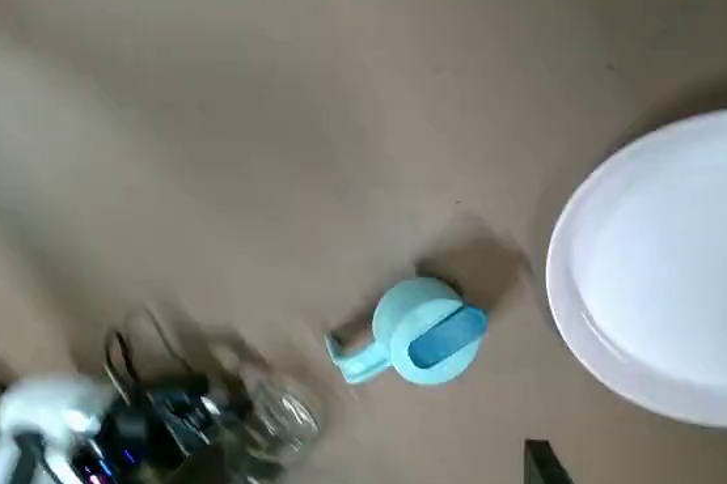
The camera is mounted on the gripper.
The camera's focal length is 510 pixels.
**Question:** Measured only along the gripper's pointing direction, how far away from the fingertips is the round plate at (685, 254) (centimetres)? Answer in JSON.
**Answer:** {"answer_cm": 13}

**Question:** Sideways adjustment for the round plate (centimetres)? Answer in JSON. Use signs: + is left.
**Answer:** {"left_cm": -16}

